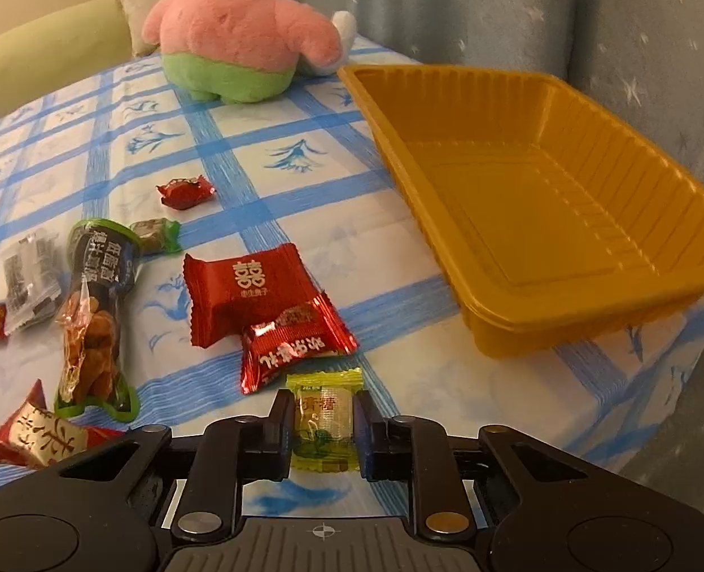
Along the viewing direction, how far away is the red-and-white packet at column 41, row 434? 129 millimetres.
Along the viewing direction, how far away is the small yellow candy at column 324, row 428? 129 millimetres.
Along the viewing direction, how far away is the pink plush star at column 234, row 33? 339 millimetres.
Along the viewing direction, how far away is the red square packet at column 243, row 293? 185 millimetres.
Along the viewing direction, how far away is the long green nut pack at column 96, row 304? 175 millimetres.
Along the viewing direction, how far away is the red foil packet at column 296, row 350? 177 millimetres.
